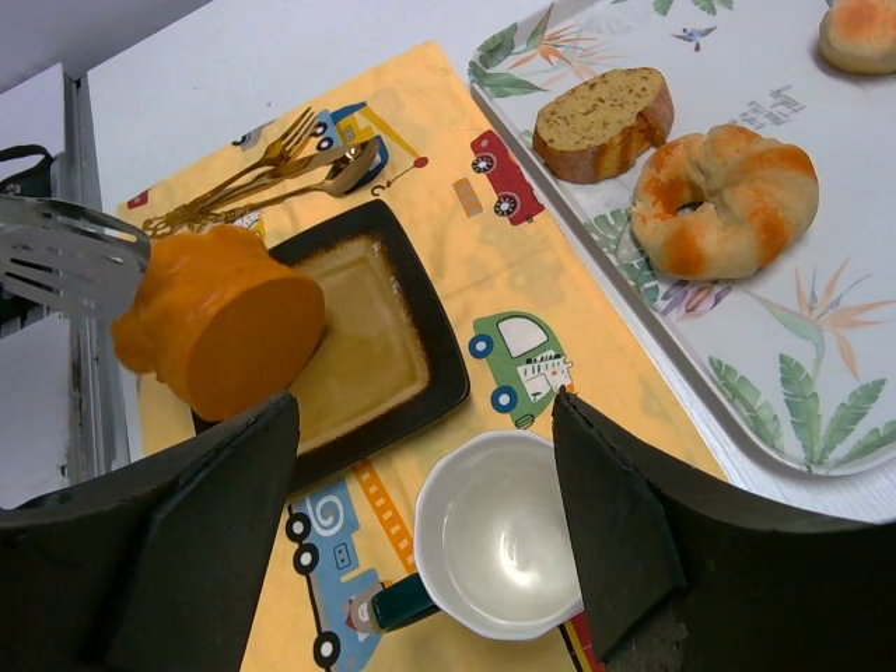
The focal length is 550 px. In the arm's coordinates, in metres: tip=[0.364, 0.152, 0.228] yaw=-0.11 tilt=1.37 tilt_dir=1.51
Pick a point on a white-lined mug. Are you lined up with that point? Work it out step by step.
White-lined mug: at (496, 545)
Where the gripper would land if it went straight down: (494, 495)
Gap right in the image ≈ -0.001 m
Gap up in the image ≈ -0.021 m
Image right, in the arm's axes = (cos(yaw), sin(yaw)) = (cos(-0.11), sin(-0.11)) = (0.994, -0.110)
Image up, in the arm's axes = (-sin(yaw), cos(yaw)) = (0.110, 0.994)
Move = gap right × image right + gap up × image up = -0.001 × (0.994, -0.110) + (-0.021) × (0.110, 0.994) = (-0.003, -0.021) m
Goal = tip + move = (0.364, 0.152) + (-0.003, -0.021) = (0.361, 0.131) m
Length of the move = √((-0.003)² + (-0.021)²) = 0.021 m
Lined up (within 0.02 m)? 0.021 ≥ 0.02, so no
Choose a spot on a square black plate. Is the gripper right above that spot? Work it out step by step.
Square black plate: at (434, 394)
Where the gripper would land if it went straight down: (494, 495)
Gap right in the image ≈ -0.048 m
Gap up in the image ≈ 0.083 m
Image right, in the arm's axes = (cos(yaw), sin(yaw)) = (cos(-0.11), sin(-0.11)) = (0.994, -0.110)
Image up, in the arm's axes = (-sin(yaw), cos(yaw)) = (0.110, 0.994)
Move = gap right × image right + gap up × image up = -0.048 × (0.994, -0.110) + 0.083 × (0.110, 0.994) = (-0.039, 0.088) m
Goal = tip + move = (0.364, 0.152) + (-0.039, 0.088) = (0.325, 0.240) m
Length of the move = √((-0.039)² + 0.088²) = 0.096 m
Lined up (within 0.02 m)? 0.096 ≥ 0.02, so no
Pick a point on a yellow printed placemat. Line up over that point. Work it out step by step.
Yellow printed placemat: at (420, 98)
Where the gripper would land if it went straight down: (494, 495)
Gap right in the image ≈ -0.069 m
Gap up in the image ≈ 0.386 m
Image right, in the arm's axes = (cos(yaw), sin(yaw)) = (cos(-0.11), sin(-0.11)) = (0.994, -0.110)
Image up, in the arm's axes = (-sin(yaw), cos(yaw)) = (0.110, 0.994)
Move = gap right × image right + gap up × image up = -0.069 × (0.994, -0.110) + 0.386 × (0.110, 0.994) = (-0.026, 0.391) m
Goal = tip + move = (0.364, 0.152) + (-0.026, 0.391) = (0.338, 0.543) m
Length of the move = √((-0.026)² + 0.391²) = 0.392 m
Lined up before the move (within 0.02 m)? 0.392 ≥ 0.02, so no
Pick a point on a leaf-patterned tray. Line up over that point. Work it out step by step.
Leaf-patterned tray: at (783, 350)
Where the gripper would land if it went straight down: (494, 495)
Gap right in the image ≈ 0.168 m
Gap up in the image ≈ 0.096 m
Image right, in the arm's axes = (cos(yaw), sin(yaw)) = (cos(-0.11), sin(-0.11)) = (0.994, -0.110)
Image up, in the arm's axes = (-sin(yaw), cos(yaw)) = (0.110, 0.994)
Move = gap right × image right + gap up × image up = 0.168 × (0.994, -0.110) + 0.096 × (0.110, 0.994) = (0.178, 0.077) m
Goal = tip + move = (0.364, 0.152) + (0.178, 0.077) = (0.542, 0.229) m
Length of the move = √(0.178² + 0.077²) = 0.194 m
Lined up before the move (within 0.02 m)? 0.194 ≥ 0.02, so no
